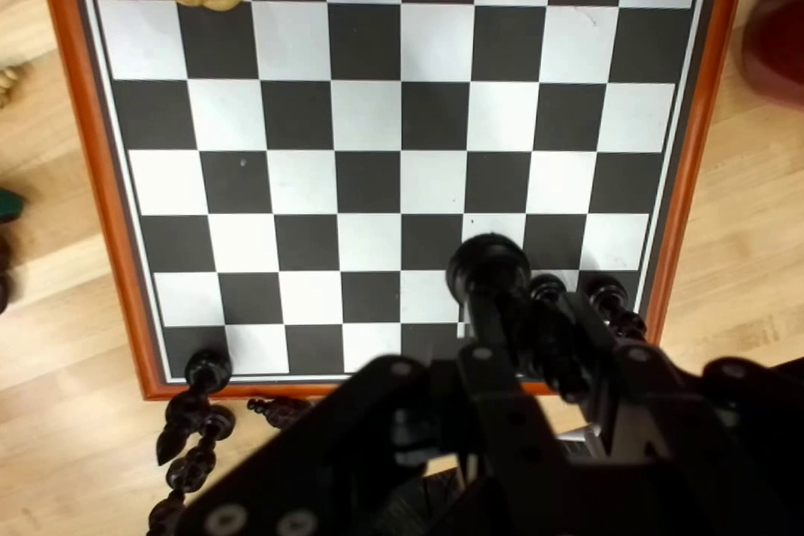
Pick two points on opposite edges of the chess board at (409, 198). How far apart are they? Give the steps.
Physical size ~ 36.8 cm
Opposite edges: (97, 198), (688, 198)
Apparent size = 688 - 97 = 591 px
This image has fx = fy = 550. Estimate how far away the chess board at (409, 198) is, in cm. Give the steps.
Distance = focal length * physical size / apparent size = 550 * 36.8 / 591 = 34.2 cm
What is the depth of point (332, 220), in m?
0.34
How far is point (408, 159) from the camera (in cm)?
33.1
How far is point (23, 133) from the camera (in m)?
0.33
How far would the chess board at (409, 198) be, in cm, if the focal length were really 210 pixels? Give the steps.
Distance = focal length * physical size / apparent size = 210 * 36.8 / 591 = 13.1 cm
